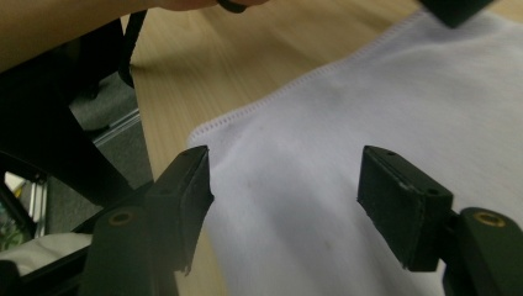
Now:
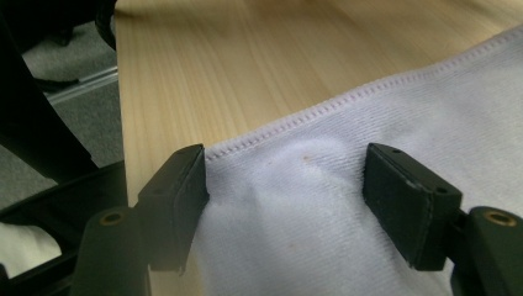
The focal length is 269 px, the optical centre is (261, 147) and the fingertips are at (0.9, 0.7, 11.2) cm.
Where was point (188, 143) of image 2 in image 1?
[193, 146]
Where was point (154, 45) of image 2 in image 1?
[162, 80]
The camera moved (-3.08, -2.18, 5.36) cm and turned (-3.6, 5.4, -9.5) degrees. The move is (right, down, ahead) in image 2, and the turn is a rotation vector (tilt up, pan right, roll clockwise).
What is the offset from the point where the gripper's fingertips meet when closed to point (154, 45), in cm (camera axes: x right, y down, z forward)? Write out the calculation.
Same point in image 1: (162, 80)
Lens distortion: small
Corrected for the turn = (162, 80) rotated by (3.6, -5.4, 9.5) degrees = (145, 40)
Shift in x = 145 - 154 = -9 px, too small to triangulate
Estimated depth ~ 17.9 cm
Right of the camera = (x - centre x) * depth / focal length = (154 - 261) * 17.9 / 269 = -7.1 cm
Down from the camera = (y - centre y) * depth / focal length = (45 - 147) * 17.9 / 269 = -6.8 cm
From the fingertips = (right, down, depth) - fingertips = (-7.1, -6.8, 17.9) - (0.9, 0.7, 11.2) = (-8.0, -7.5, 6.7) cm
If I closed now, would that point be between the fingertips? no
